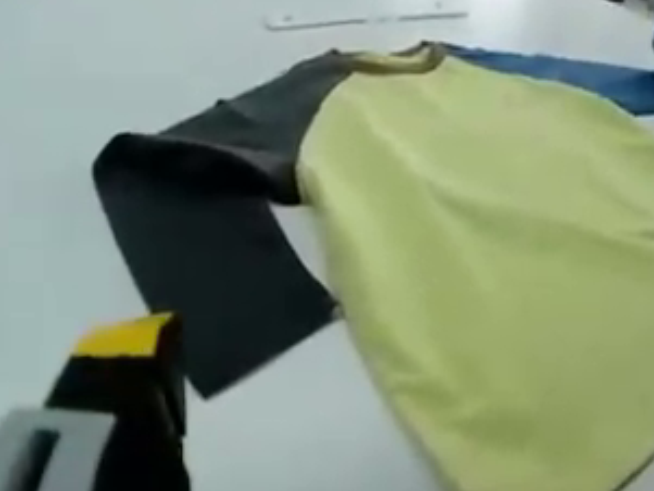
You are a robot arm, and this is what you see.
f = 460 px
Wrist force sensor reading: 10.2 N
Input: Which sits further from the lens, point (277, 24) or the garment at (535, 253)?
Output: point (277, 24)
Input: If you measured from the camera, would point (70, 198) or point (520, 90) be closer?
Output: point (70, 198)
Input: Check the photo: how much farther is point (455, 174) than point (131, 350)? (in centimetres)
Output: 21.6
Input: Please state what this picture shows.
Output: The picture shows a multicoloured long-sleeved shirt lying on a white surface, with part of a black and yellow gripper in the foreground.
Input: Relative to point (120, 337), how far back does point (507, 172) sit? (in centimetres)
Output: 21.2
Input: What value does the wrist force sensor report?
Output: 10.2 N
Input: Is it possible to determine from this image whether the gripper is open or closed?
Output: No, only one part of the gripper is clearly visible, so its state cannot be determined.
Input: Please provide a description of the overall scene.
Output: A long-sleeved shirt with a yellow-green body, one dark grey sleeve and one blue sleeve is spread out on a white surface. The dark sleeve is bent back toward the body of the shirt. Part of a black gripper with a yellow tip is visible at the lower left, and a flat, pale strip lies near the top.
